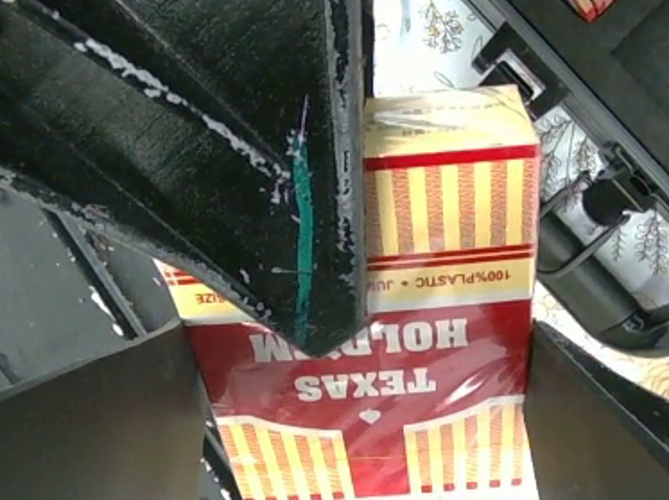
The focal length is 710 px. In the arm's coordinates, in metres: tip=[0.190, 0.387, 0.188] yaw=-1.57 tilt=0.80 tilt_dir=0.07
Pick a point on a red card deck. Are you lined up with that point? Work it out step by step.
Red card deck: pixel (451, 404)
Where the gripper would land, going straight down: (365, 338)
Offset right in the picture: about 0.018 m
Offset up in the picture: about -0.012 m
Picture right, in the arm's axes = (cos(yaw), sin(yaw)) = (cos(-1.57), sin(-1.57)) = (0.001, -1.000)
Picture up, in the arm's axes = (-sin(yaw), cos(yaw)) = (1.000, 0.001)
Move = offset right * picture right + offset up * picture up = 0.018 * (0.001, -1.000) + (-0.012) * (1.000, 0.001) = (-0.012, -0.018) m
Target = tip + move = (0.190, 0.387) + (-0.012, -0.018) = (0.178, 0.369) m
Length of the move = sqrt((-0.012)^2 + (-0.018)^2) = 0.022 m
Lined up (within 0.02 m)? 0.022 >= 0.02, so no
